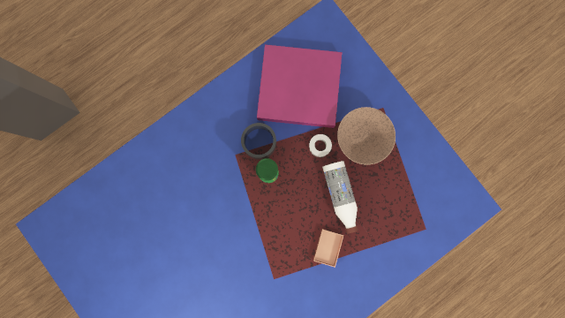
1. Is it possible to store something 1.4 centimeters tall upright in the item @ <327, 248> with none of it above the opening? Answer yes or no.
Yes.
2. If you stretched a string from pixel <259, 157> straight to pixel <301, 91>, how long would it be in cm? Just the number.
21.0
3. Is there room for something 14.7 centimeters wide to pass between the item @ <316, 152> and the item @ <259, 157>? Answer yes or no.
No.
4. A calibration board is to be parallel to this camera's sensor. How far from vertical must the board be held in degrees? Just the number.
84
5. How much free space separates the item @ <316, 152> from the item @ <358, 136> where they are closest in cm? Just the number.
3.4
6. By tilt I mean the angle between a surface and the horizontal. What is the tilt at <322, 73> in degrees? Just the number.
0
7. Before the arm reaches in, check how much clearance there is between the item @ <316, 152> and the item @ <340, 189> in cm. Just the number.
2.8
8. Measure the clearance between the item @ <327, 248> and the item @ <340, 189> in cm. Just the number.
1.0
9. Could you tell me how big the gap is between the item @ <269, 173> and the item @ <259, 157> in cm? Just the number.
1.4
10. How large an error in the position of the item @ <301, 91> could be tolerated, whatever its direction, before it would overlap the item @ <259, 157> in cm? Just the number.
1.5
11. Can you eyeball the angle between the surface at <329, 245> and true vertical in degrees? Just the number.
90
